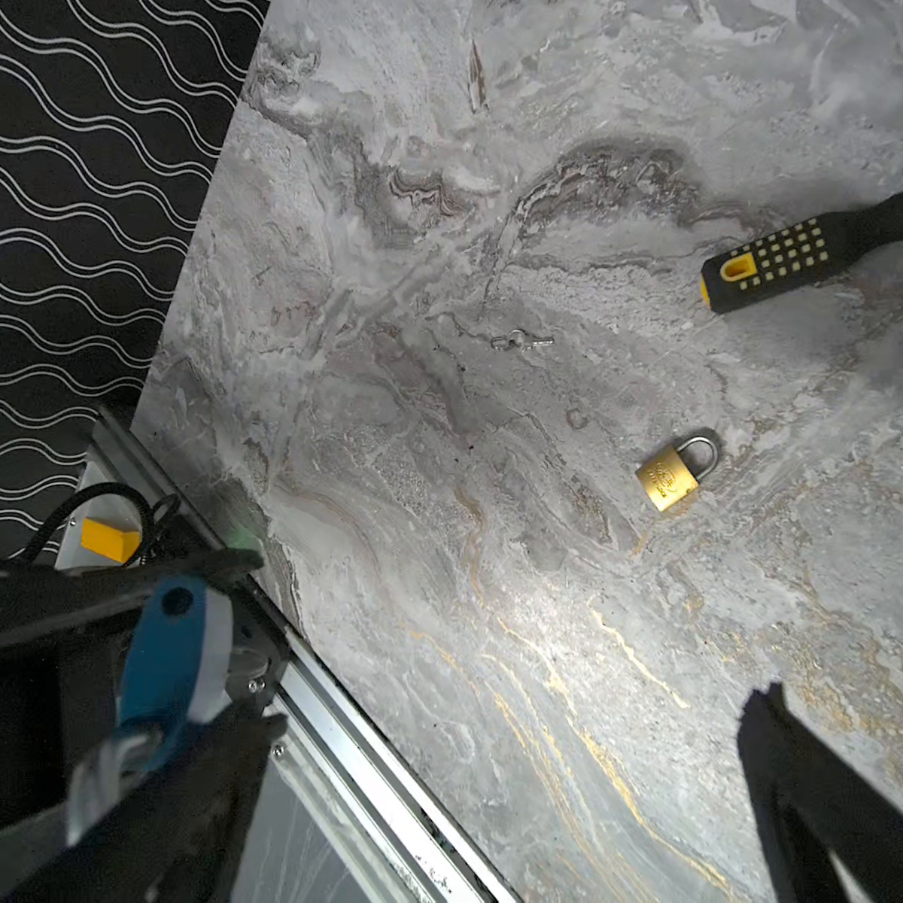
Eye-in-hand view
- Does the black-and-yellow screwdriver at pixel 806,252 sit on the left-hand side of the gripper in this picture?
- no
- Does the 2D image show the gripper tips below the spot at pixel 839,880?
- No.
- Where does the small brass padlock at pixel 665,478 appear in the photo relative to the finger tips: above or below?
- The small brass padlock at pixel 665,478 appears above the finger tips in the photo.
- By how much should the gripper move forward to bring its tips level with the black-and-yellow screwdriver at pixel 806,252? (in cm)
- Still 17.4 cm.
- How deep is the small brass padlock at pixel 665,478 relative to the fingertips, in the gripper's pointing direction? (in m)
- About 0.164 m along the axis.
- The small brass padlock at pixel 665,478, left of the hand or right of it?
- My answer: right.
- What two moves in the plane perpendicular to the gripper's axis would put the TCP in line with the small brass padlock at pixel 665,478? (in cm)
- Shift 8.8 cm right and 4.8 cm down.
